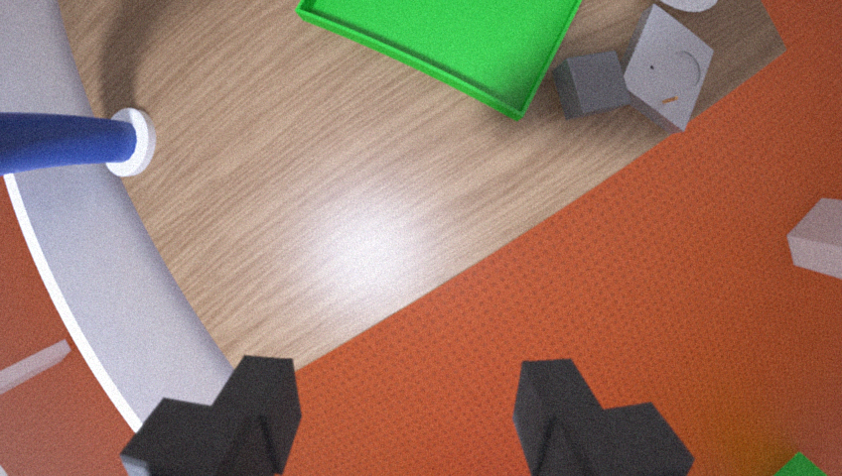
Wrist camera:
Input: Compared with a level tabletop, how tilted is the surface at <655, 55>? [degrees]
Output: 0 degrees
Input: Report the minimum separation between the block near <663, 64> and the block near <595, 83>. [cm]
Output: 0.5 cm
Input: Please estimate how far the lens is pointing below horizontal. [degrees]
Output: 82 degrees
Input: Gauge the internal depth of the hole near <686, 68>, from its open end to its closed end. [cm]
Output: 0.4 cm
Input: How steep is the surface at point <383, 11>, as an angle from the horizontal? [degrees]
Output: 0 degrees
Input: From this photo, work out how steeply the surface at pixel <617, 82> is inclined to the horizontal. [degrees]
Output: 0 degrees
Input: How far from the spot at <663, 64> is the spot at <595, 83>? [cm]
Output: 11.2 cm
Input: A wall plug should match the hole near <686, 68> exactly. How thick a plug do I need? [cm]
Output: 4.5 cm
